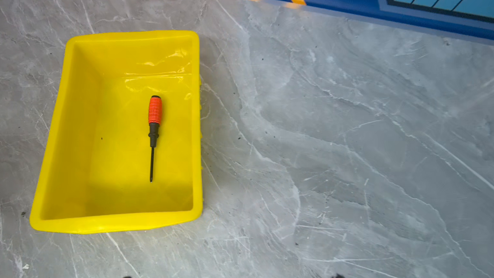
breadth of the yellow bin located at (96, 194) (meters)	0.177
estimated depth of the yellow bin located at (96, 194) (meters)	0.307
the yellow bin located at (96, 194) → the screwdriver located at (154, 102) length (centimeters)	14.9
